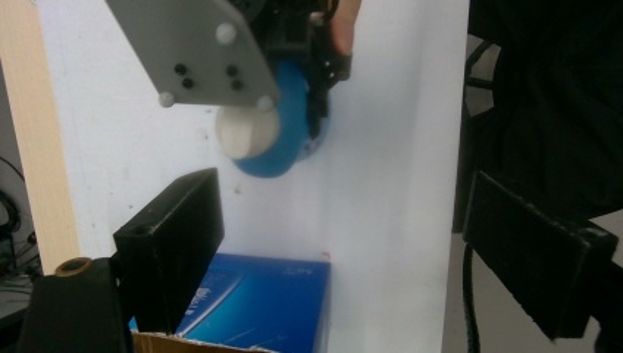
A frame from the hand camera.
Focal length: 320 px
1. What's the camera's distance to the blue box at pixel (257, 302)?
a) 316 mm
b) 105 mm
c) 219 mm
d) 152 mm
a) 316 mm
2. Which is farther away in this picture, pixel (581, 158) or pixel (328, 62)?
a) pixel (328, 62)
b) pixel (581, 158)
b) pixel (581, 158)
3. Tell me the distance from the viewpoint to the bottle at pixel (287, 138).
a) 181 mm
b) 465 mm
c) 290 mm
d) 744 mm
a) 181 mm
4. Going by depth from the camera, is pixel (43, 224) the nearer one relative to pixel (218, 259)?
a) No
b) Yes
a) No
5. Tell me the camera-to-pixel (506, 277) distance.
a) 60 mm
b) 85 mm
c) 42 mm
b) 85 mm
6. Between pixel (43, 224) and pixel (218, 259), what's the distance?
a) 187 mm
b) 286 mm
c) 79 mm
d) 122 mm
b) 286 mm
